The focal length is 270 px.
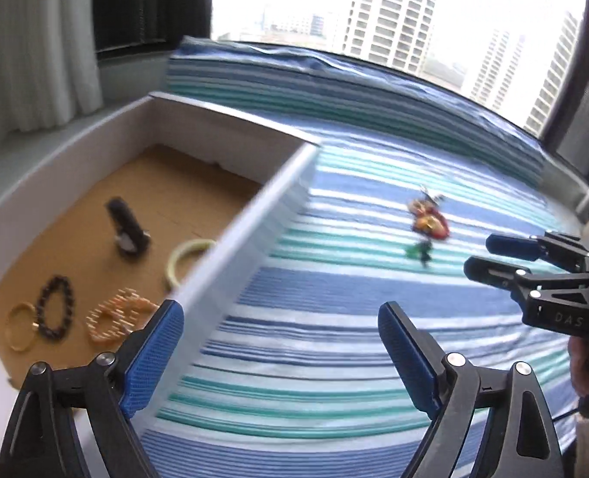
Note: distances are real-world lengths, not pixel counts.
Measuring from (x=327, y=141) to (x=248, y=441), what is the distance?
492mm

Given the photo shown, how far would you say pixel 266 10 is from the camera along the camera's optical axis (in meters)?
0.508

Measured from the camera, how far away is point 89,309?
8.62 inches

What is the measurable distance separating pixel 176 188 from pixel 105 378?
327 millimetres

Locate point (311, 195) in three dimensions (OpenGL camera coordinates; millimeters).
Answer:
(25, 63, -384)

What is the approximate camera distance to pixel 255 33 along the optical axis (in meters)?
0.558

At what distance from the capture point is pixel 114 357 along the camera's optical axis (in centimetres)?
7.1

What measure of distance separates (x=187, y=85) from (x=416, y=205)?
0.547 meters

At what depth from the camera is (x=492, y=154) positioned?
0.576 m

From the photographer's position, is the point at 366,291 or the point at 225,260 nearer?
the point at 225,260

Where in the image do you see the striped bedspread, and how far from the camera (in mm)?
(324,355), 244 mm

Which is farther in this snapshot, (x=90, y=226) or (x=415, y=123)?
(x=415, y=123)

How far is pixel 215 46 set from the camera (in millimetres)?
486

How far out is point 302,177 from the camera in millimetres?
287

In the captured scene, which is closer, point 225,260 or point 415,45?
point 225,260

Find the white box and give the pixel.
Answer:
[237,221]

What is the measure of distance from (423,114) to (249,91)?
0.413 meters

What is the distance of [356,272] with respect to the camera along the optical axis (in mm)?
313

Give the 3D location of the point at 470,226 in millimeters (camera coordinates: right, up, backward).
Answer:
(322, 21, -408)
